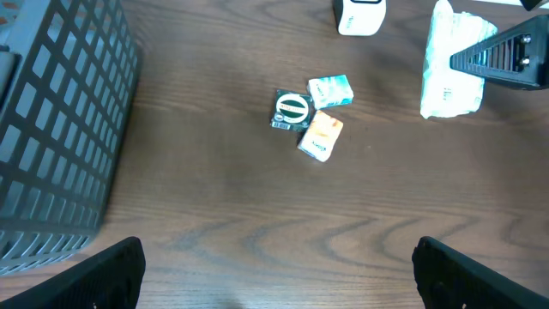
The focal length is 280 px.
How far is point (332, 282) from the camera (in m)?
0.416
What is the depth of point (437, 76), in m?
0.299
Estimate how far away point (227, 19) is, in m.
0.556
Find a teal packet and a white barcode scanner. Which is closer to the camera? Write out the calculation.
Teal packet: at (292, 117), depth ≈ 47.5 cm
White barcode scanner: at (358, 13), depth ≈ 53.7 cm
Depths: 47.5 < 53.7
Answer: teal packet
